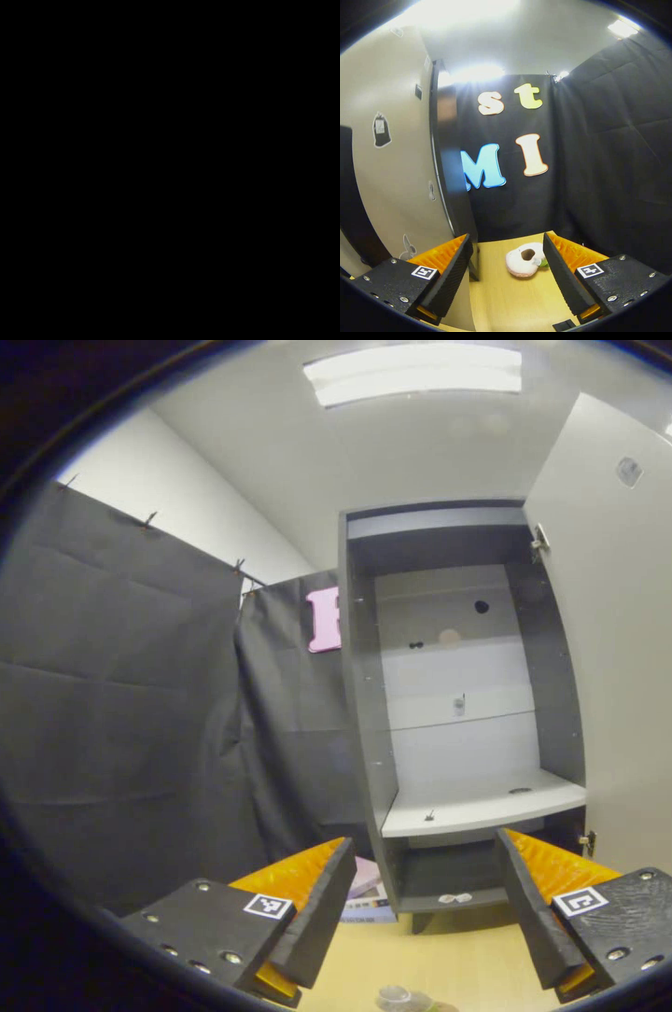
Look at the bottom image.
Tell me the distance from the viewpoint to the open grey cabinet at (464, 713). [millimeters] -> I'd estimate 529 mm.
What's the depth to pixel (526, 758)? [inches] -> Roughly 18.8 in.
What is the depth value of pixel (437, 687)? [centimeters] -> 55.2 cm or so.
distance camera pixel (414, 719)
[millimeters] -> Looks like 554 mm.
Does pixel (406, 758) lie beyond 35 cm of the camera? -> yes
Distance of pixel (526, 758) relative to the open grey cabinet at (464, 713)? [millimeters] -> Straight line: 169 mm.
